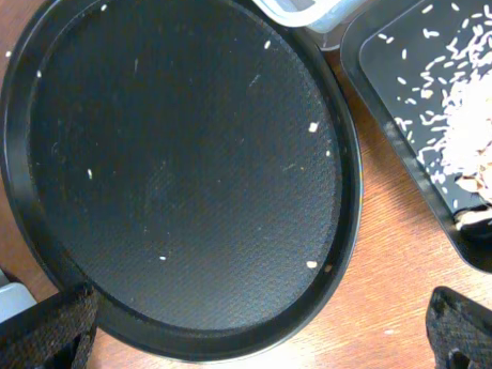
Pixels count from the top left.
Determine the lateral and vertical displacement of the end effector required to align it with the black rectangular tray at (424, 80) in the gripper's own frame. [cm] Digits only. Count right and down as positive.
11.3, -3.1
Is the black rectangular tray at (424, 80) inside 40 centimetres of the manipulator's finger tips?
Yep.
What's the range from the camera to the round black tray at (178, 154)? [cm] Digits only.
31.5
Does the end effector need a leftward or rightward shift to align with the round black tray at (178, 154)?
left
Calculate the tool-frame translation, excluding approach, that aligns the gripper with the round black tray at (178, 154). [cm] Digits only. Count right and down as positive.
-7.6, 4.2
